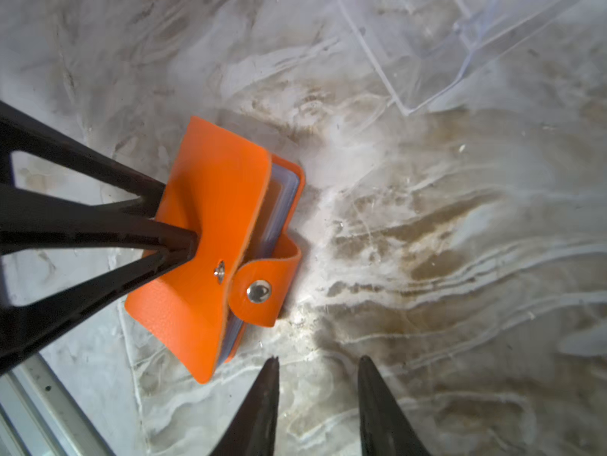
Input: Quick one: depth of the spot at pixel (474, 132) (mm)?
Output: Around 95 millimetres.
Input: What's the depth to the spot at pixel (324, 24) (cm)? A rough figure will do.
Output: I'd say 12 centimetres.
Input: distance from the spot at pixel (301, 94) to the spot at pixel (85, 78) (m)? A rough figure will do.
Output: Roughly 0.17 metres in a straight line.
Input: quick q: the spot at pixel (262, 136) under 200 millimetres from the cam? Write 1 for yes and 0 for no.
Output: 1
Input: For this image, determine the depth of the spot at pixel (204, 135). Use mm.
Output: Approximately 127 millimetres.
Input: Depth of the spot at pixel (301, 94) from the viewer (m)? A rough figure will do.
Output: Somewhere near 0.12 metres.
